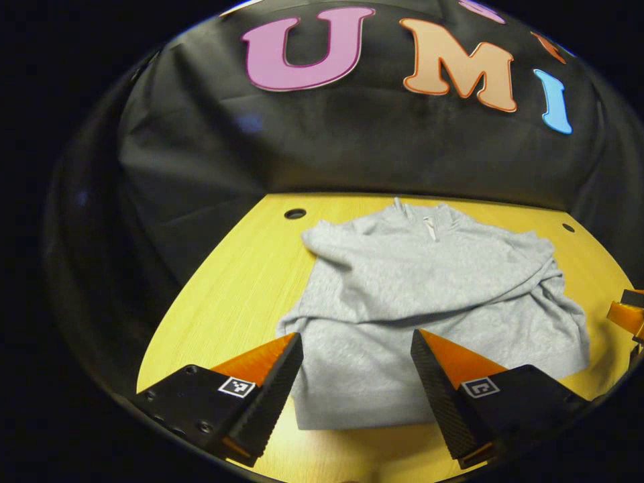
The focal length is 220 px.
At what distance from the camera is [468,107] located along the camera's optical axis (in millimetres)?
336

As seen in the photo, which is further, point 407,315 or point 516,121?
point 516,121

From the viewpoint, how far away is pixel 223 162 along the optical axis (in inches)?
20.45

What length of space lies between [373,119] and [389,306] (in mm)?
473

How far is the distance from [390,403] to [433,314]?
0.442ft

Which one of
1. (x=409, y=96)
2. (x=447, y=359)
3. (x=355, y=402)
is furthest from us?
(x=409, y=96)

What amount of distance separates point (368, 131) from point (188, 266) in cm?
74.4

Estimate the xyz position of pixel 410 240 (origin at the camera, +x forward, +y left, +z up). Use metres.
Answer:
(0.368, -0.160, 0.002)

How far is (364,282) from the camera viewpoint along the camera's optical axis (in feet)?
0.796

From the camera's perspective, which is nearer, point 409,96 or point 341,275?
point 341,275

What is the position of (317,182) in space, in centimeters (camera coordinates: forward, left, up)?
(57.4, 1.6, 18.6)

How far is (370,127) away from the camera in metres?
0.447

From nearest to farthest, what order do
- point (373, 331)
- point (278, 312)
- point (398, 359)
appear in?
point (398, 359)
point (373, 331)
point (278, 312)

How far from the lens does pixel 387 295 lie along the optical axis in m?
0.225

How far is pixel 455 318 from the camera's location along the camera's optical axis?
8.38 inches

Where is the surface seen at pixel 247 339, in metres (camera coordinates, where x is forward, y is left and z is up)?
(0.242, 0.102, -0.141)

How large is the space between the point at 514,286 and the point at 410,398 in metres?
0.221

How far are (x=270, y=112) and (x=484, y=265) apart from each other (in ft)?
1.930

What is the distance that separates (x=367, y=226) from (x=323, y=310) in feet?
0.704

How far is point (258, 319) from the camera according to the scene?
0.269 meters

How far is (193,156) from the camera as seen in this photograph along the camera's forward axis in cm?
48.7

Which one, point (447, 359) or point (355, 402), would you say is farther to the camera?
point (355, 402)

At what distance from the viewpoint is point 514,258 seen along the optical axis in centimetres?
24.6
